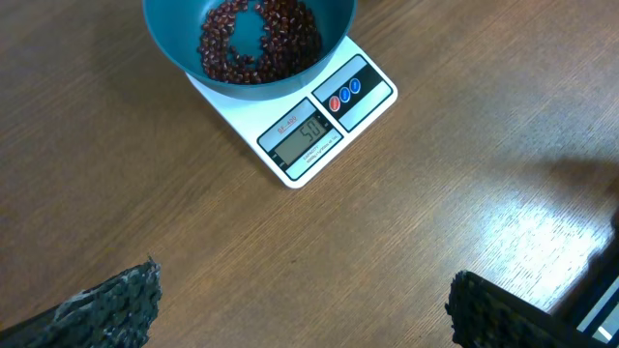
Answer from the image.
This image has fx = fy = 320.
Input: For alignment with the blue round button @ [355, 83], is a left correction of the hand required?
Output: Nope.
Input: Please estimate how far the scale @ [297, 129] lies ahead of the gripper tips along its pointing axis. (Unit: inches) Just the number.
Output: 9.0
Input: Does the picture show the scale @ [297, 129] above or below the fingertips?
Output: Above.
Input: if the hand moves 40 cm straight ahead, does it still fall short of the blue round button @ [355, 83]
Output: Nope.
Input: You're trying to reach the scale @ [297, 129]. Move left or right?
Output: left
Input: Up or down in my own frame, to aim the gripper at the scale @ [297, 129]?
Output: down
